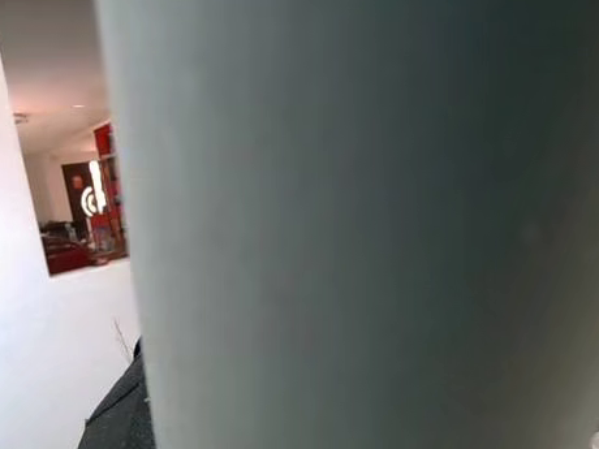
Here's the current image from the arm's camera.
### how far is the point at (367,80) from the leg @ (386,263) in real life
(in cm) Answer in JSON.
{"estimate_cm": 1.5}

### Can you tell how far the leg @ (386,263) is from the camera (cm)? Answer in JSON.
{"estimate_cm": 4.6}

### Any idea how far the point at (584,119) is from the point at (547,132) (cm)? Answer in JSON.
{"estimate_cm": 0.3}

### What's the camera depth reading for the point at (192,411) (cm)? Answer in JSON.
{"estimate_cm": 5.2}

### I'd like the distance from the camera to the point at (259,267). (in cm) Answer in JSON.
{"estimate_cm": 4.7}

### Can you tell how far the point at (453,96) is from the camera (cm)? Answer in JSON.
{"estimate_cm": 4.5}

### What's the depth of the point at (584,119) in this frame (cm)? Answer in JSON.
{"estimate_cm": 4.6}

